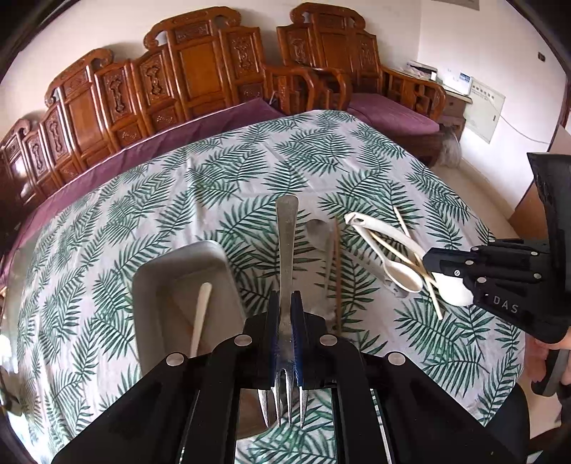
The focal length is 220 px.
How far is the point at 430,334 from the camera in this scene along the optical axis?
0.677 ft

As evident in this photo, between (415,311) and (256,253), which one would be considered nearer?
(415,311)

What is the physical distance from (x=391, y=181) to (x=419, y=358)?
1.033 feet

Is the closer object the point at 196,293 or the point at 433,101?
the point at 196,293

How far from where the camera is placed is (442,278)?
0.522ft

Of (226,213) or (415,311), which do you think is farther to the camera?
(226,213)

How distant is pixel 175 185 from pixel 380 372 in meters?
0.454

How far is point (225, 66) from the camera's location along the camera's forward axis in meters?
0.828

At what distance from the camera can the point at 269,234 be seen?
0.307 m

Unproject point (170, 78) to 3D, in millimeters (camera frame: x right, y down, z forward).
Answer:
(-581, -832, 763)

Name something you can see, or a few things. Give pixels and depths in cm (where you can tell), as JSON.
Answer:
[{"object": "purple cushion", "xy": [171, 142], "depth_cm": 77.5}, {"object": "tabletop", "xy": [232, 156], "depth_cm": 44.4}, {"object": "floor", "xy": [461, 185], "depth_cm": 115.8}, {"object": "small wooden cabinet", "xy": [453, 107]}, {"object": "matching armchair", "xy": [342, 43]}, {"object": "panel", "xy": [485, 110]}]

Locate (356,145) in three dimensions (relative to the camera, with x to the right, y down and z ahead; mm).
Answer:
(166, -227, 457)

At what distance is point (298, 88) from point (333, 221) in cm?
67.4

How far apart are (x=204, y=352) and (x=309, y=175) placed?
0.330 m

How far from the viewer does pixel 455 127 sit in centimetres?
107.6

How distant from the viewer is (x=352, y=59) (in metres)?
0.967

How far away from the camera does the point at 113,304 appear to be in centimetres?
24.5

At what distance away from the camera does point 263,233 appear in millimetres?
309
